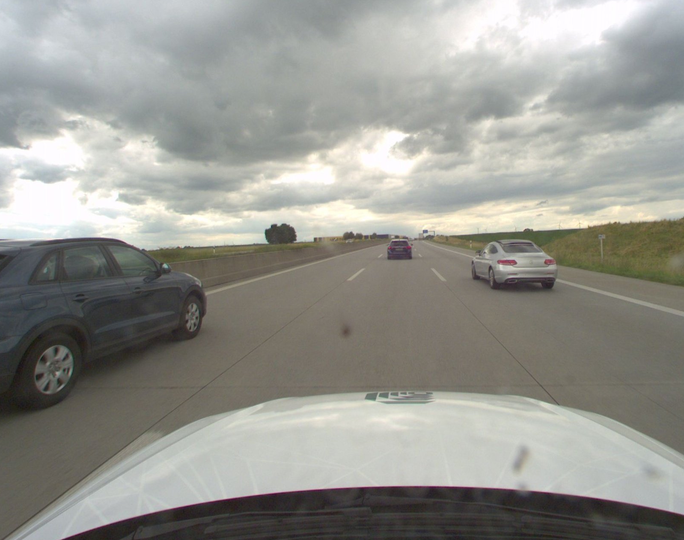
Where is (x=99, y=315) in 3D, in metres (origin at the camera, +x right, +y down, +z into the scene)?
(-2.56, 0.46, 4.88)

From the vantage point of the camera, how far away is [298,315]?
8.52 m

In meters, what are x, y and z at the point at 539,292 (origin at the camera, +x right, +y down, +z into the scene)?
(5.32, 0.61, 10.64)

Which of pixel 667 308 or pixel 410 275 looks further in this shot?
pixel 410 275

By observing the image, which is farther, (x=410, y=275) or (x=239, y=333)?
(x=410, y=275)

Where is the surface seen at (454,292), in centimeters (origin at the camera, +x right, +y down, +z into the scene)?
(312, 62, 1109)

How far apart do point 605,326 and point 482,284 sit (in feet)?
21.0

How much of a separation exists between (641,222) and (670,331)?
181 ft

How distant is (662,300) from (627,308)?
164 cm

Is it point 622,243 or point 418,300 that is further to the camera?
point 622,243

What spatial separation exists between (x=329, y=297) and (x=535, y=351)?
20.8 feet

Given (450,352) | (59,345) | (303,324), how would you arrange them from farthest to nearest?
(303,324), (450,352), (59,345)

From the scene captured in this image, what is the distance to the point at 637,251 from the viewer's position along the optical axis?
4020 centimetres

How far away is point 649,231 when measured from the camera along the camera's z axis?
44.7 m

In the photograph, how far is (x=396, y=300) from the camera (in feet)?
33.7

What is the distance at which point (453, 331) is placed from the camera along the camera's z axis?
6.57 m

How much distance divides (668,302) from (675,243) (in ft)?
126

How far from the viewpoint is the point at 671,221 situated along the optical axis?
142ft

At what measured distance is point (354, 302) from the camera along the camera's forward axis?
32.8 feet

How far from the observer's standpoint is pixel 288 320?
26.6 feet

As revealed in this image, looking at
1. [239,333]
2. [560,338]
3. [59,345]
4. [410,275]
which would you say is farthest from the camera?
[410,275]

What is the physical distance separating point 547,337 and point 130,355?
19.2 ft

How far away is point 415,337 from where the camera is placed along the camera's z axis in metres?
6.32
